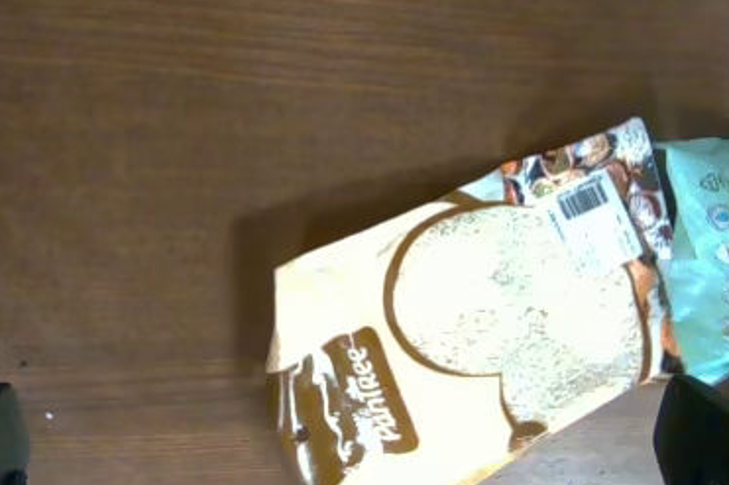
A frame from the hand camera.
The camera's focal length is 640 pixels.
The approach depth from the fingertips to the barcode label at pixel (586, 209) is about 22.3 cm.
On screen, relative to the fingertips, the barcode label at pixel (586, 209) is higher.
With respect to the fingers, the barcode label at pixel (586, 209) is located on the right.
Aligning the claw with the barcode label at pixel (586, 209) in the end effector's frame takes 12.5 cm to the right and 8.3 cm down.
